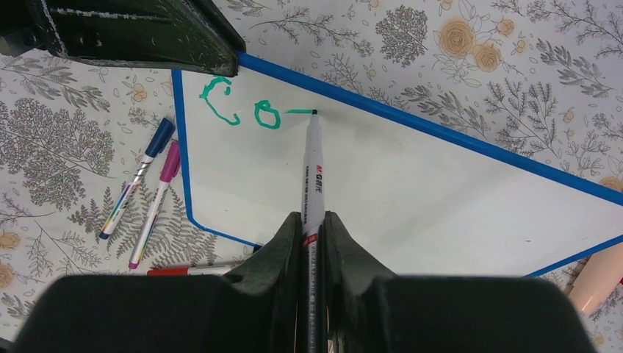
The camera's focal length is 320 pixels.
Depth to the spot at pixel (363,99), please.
About 167 mm.
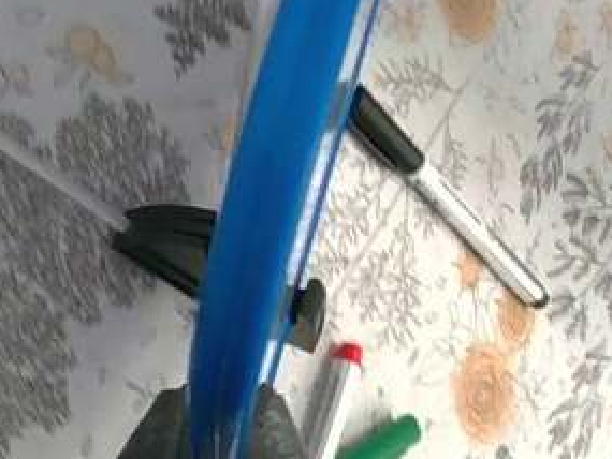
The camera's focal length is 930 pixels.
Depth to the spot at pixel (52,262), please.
About 260 mm.
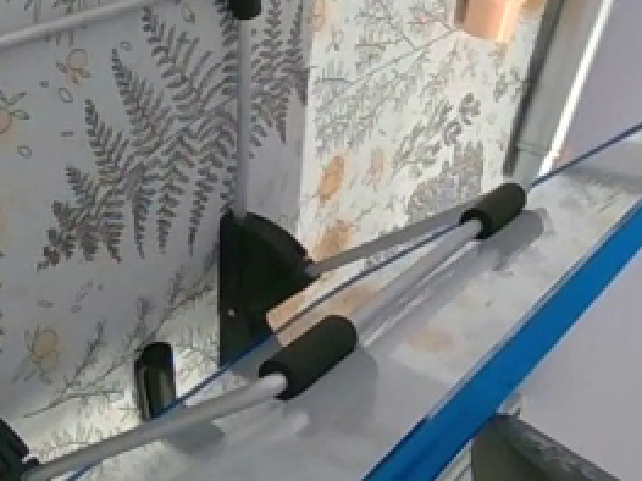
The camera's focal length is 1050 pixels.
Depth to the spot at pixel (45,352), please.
About 335 mm.
